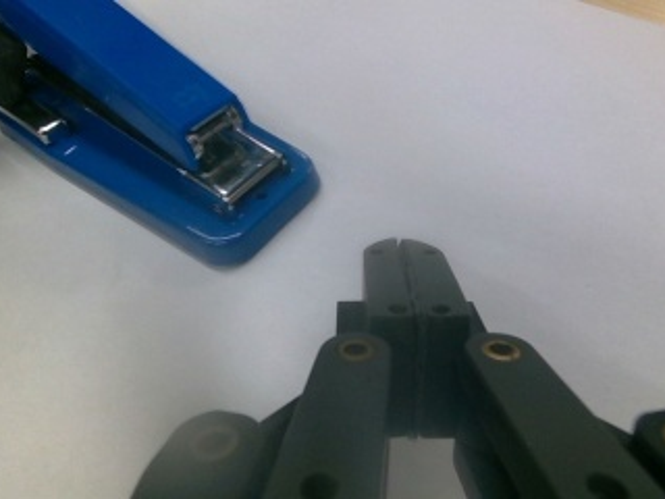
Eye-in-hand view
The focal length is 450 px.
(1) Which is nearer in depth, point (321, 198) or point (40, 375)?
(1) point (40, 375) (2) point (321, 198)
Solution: 1
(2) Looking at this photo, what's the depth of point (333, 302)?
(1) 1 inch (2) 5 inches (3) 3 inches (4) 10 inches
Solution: 2
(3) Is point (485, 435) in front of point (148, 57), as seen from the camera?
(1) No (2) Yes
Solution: 2
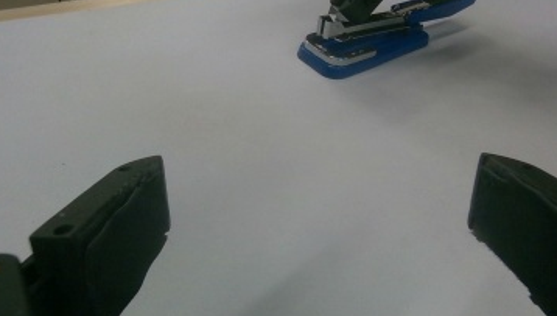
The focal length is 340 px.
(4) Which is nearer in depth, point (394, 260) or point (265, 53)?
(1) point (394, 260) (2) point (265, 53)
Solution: 1
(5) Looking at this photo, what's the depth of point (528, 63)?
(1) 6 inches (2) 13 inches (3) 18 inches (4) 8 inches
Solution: 2
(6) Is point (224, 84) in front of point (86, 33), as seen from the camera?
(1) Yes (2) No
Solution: 1
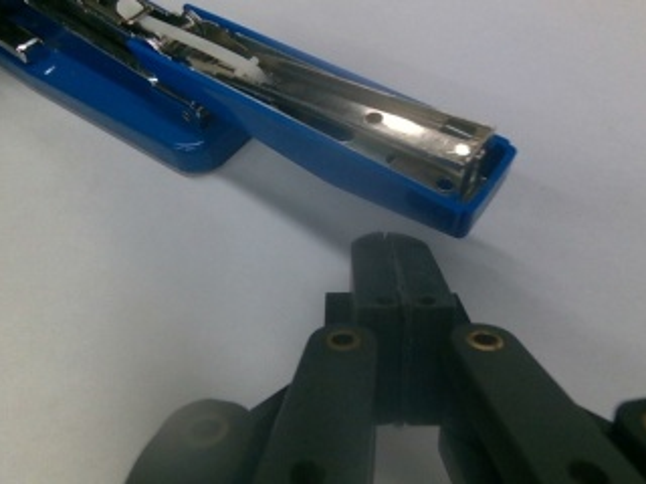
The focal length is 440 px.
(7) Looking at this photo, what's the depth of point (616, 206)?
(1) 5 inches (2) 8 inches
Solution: 1
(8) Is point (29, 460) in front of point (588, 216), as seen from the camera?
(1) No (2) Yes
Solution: 2
